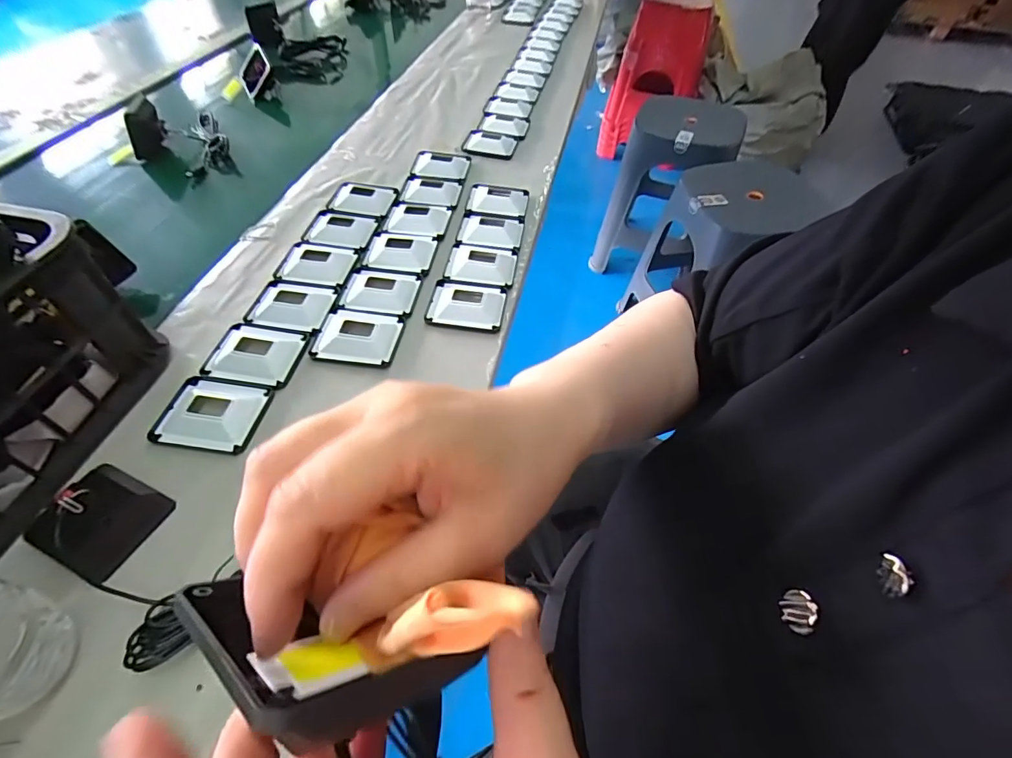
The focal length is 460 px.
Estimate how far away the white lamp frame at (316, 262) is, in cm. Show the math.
Edges: (283, 260), (352, 269)
Real size ≈ 7.7 cm
Size in the image = √((352 − 283)² + (269 − 260)²) = 70 px
Distance = focal length × real size ÷ size in the image = 460 × 7.7 ÷ 70 = 50.6 cm
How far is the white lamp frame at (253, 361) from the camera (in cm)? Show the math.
Edges: (214, 350), (297, 365)
Real size ≈ 7.8 cm
Size in the image = √((297 − 214)² + (365 − 350)²) = 84 px
Distance = focal length × real size ÷ size in the image = 460 × 7.8 ÷ 84 = 42.7 cm
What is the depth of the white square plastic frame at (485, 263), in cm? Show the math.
Edges: (447, 262), (515, 271)
Real size ≈ 8.0 cm
Size in the image = √((515 − 447)² + (271 − 262)²) = 69 px
Distance = focal length × real size ÷ size in the image = 460 × 8.0 ÷ 69 = 53.3 cm
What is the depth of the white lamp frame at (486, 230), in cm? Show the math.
Edges: (460, 228), (522, 235)
Real size ≈ 7.6 cm
Size in the image = √((522 − 460)² + (235 − 228)²) = 62 px
Distance = focal length × real size ÷ size in the image = 460 × 7.6 ÷ 62 = 56.4 cm
